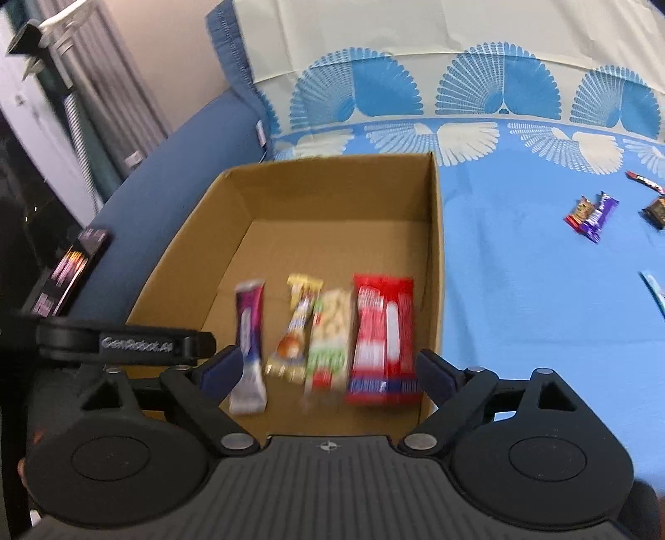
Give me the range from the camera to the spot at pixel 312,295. Roughly 34.5 centimetres from the viewpoint.
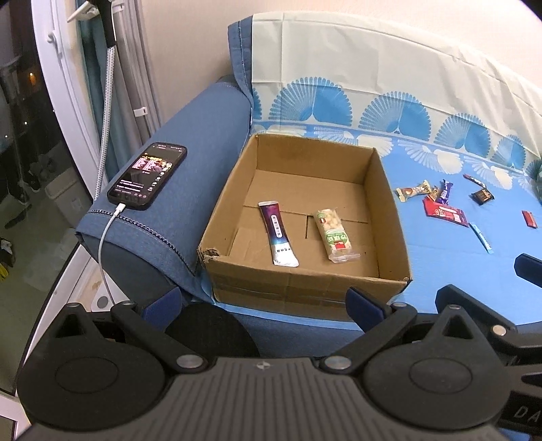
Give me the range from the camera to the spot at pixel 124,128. Roughly 79.1 centimetres from the viewpoint.
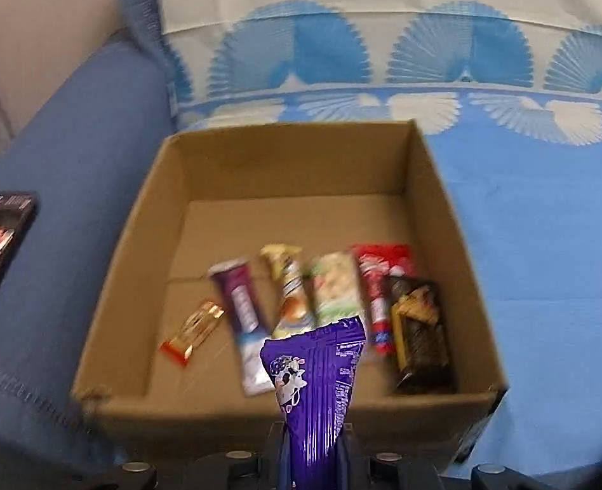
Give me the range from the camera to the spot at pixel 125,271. Roughly 38.9 centimetres from the viewpoint.
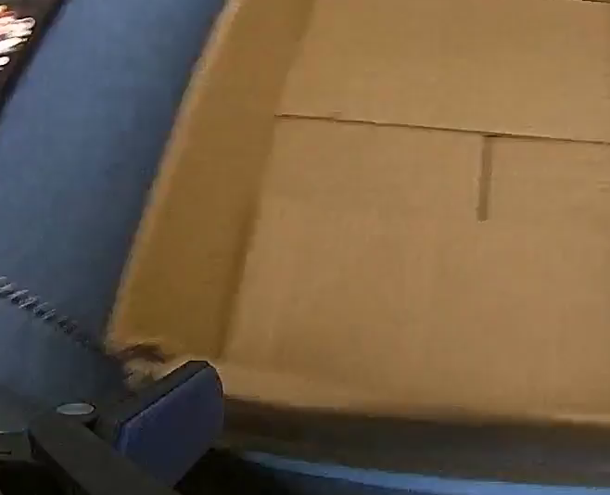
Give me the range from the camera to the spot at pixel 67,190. Roughly 31.2 centimetres from the viewpoint.
